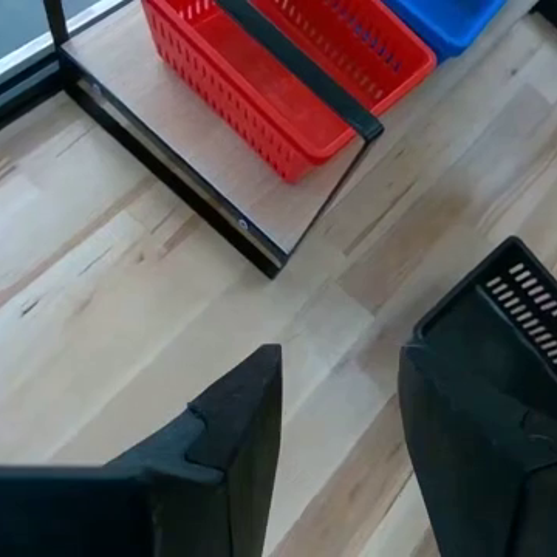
Input: Would the left arm have the shorter reach to the black basket near (508, 324), if arms stood at the photo's left and right edges? Return JSON.
Output: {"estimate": "no"}
Input: Should the operator aim the camera further left or right to frame the blue basket near (457, 28) in the middle? Return JSON.
Output: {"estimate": "right"}
